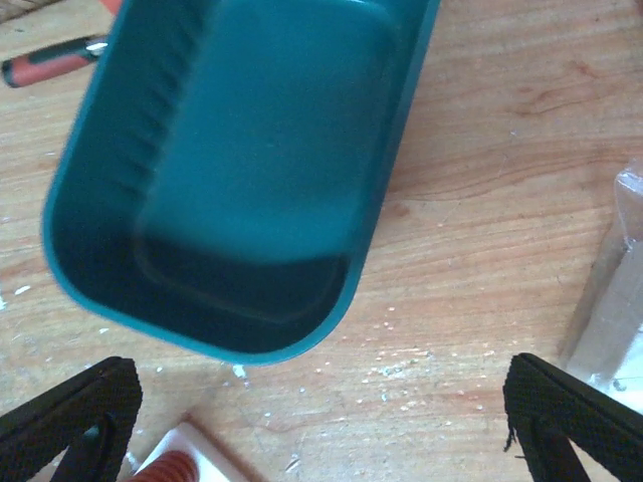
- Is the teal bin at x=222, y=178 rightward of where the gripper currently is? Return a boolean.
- False
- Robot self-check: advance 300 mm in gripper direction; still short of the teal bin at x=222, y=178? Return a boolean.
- False
